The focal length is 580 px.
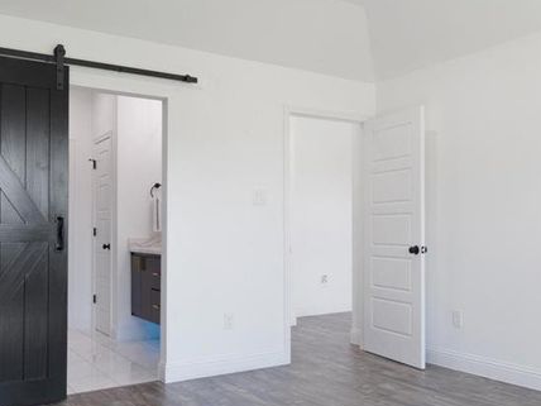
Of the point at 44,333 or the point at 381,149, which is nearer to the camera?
the point at 44,333

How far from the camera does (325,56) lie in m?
5.07

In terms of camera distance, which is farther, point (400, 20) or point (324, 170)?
point (324, 170)

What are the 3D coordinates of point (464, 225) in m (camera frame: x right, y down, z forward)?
(1.60, 0.19, 4.60)

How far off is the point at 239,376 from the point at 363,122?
2591mm

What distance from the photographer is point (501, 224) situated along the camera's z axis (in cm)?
429

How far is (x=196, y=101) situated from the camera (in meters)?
4.67

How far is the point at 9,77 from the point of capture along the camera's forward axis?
13.0 ft

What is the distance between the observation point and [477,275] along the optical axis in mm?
4469

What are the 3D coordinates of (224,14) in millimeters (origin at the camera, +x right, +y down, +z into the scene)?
(-334, -1412, 4409)

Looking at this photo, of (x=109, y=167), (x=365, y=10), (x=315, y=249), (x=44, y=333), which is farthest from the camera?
(x=315, y=249)

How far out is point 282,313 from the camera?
4.95 m

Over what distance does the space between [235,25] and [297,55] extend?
26.4 inches

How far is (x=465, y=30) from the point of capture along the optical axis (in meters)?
4.39

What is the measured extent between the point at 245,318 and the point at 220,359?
0.39 meters

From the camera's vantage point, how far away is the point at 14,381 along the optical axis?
3884 mm

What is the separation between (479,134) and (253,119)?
6.13ft

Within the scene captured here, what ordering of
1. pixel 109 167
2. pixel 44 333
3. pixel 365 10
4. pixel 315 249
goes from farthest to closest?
1. pixel 315 249
2. pixel 109 167
3. pixel 365 10
4. pixel 44 333

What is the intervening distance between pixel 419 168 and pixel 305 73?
4.42ft

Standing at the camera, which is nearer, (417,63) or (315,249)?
(417,63)

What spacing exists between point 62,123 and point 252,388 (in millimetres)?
2292

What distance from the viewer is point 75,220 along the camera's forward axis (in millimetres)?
6942

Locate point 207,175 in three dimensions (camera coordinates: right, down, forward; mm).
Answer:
(-488, -220, 4682)
